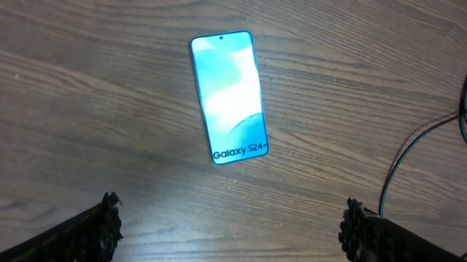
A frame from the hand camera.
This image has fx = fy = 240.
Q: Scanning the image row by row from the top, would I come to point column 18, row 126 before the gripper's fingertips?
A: yes
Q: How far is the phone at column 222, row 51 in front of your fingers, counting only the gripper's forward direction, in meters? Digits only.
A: 0.224
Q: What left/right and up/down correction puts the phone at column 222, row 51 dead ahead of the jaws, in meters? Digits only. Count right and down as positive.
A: [-0.013, -0.034]
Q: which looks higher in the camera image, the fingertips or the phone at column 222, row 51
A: the phone at column 222, row 51
